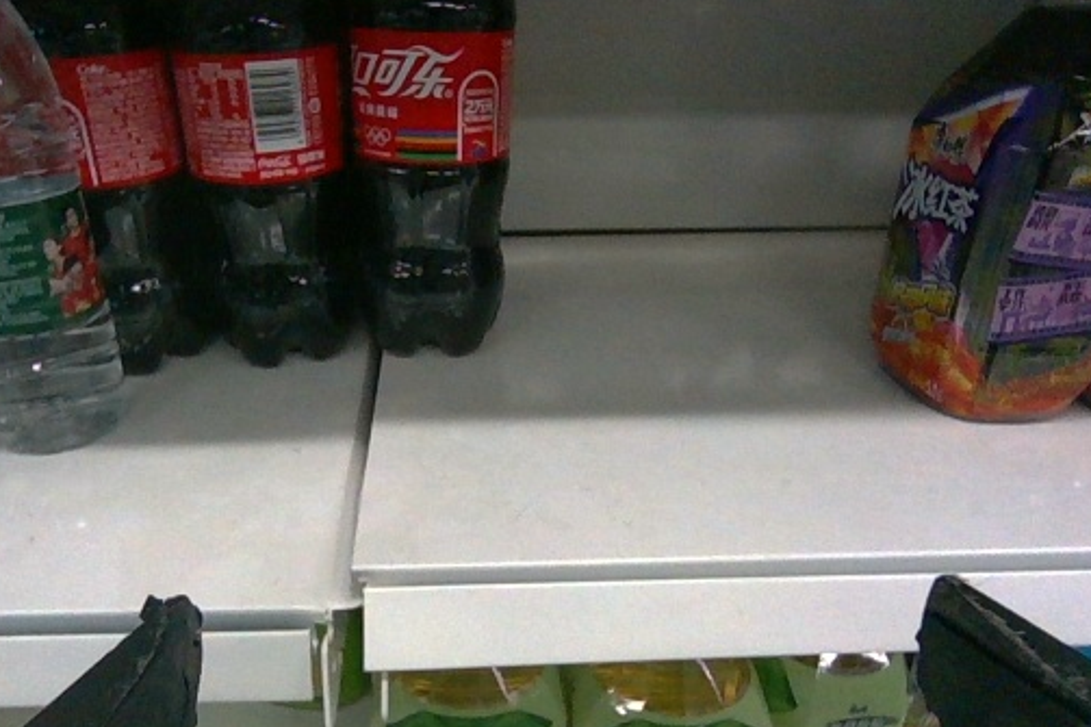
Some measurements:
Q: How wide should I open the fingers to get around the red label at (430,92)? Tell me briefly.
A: The red label at (430,92): about 2.9 inches.
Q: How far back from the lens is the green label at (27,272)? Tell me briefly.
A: I'd say 13.8 inches.
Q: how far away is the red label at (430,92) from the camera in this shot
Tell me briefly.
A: 15.4 inches from the camera.
